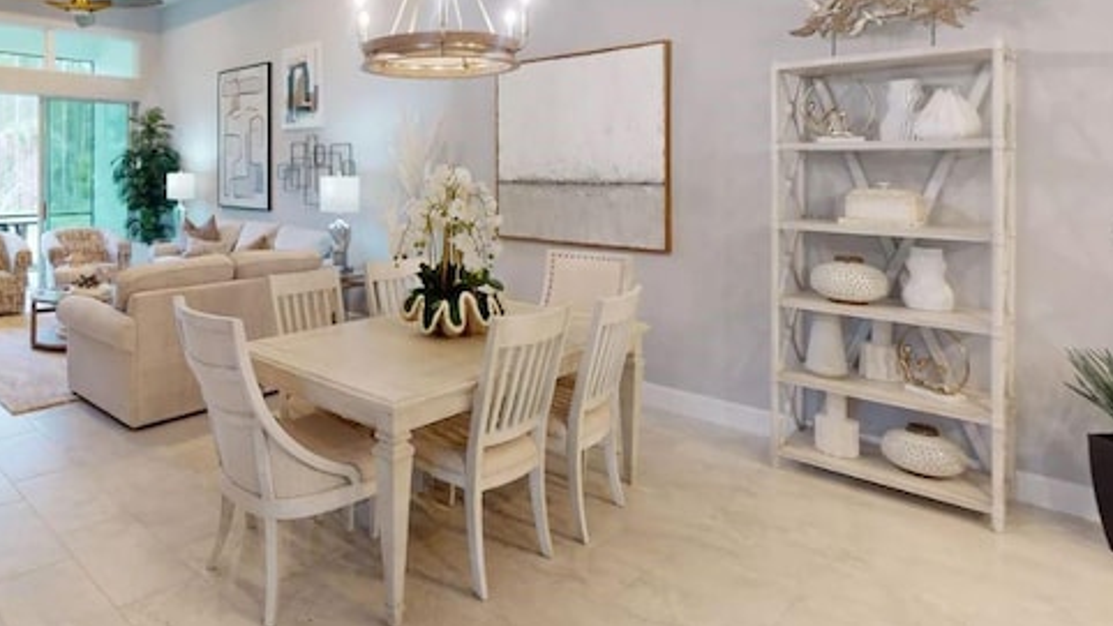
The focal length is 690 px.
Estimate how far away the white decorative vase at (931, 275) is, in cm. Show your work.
Opposite edges: (928, 247), (928, 311)
True size ≈ 28.5 cm
Size in the image = 311 − 247 = 64 px
Distance = focal length × true size ÷ size in the image = 690 × 28.5 ÷ 64 = 307.3 cm
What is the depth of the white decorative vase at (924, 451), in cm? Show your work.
Opposite edges: (880, 439), (969, 463)
True size ≈ 39.9 cm
Size in the image = √((969 − 880)² + (463 − 439)²) = 92 px
Distance = focal length × true size ÷ size in the image = 690 × 39.9 ÷ 92 = 299.2 cm
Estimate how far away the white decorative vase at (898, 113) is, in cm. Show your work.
Opposite edges: (907, 78), (894, 141)
True size ≈ 29.4 cm
Size in the image = √((907 − 894)² + (141 − 78)²) = 64 px
Distance = focal length × true size ÷ size in the image = 690 × 29.4 ÷ 64 = 317.0 cm
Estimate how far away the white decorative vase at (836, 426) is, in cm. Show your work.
Opposite edges: (836, 394), (836, 458)
True size ≈ 30.3 cm
Size in the image = 458 − 394 = 64 px
Distance = focal length × true size ÷ size in the image = 690 × 30.3 ÷ 64 = 326.7 cm
